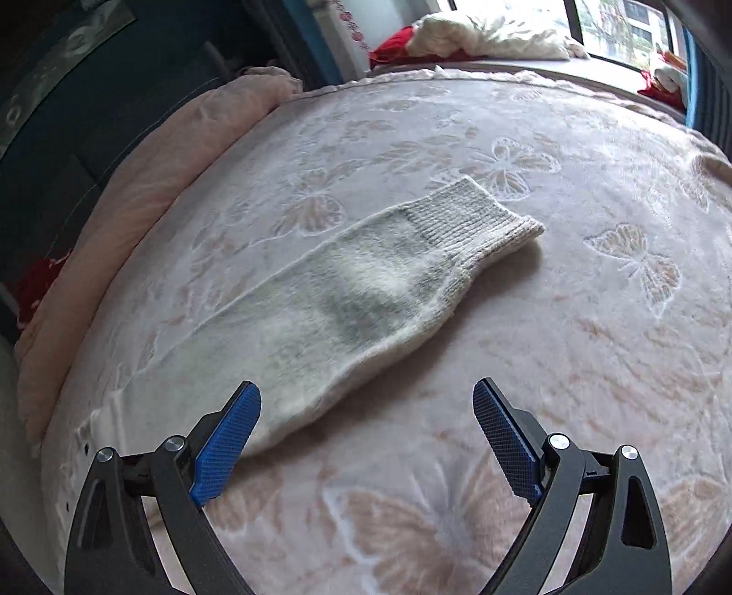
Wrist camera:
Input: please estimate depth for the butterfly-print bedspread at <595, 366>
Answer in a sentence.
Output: The butterfly-print bedspread at <595, 366> sits about 4.0 inches away.
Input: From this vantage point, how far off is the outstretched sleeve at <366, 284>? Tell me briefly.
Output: 7.1 inches or so.
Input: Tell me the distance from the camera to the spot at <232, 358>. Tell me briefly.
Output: 7.5 inches.
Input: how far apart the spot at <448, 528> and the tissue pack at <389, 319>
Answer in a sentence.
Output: I don't see a tissue pack.
